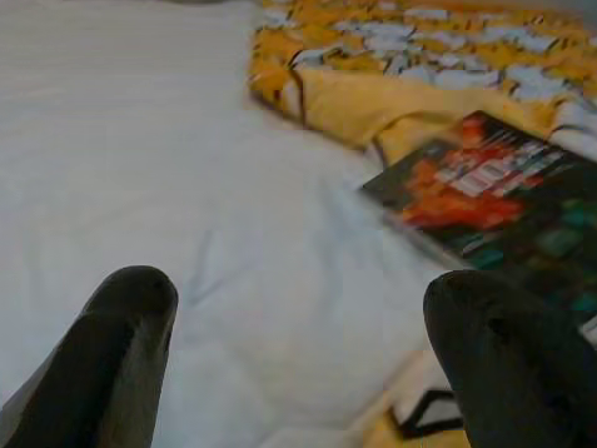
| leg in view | 0 |
| distance between the book at (513, 207) and the spot at pixel (346, 284) | 13.7 cm |
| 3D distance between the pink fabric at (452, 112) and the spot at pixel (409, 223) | not visible |
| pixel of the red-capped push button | not visible |
| yellow blanket position in the image | (399, 63) |
